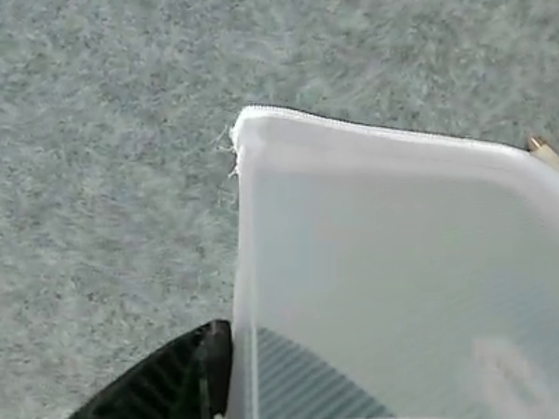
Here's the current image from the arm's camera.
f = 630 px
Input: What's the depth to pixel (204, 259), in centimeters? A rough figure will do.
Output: 26 cm
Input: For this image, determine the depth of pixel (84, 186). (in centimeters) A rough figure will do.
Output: 26 cm
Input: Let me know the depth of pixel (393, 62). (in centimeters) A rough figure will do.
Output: 26 cm
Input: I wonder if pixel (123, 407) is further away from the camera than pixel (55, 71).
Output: nope
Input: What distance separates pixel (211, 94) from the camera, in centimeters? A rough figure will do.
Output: 26 cm
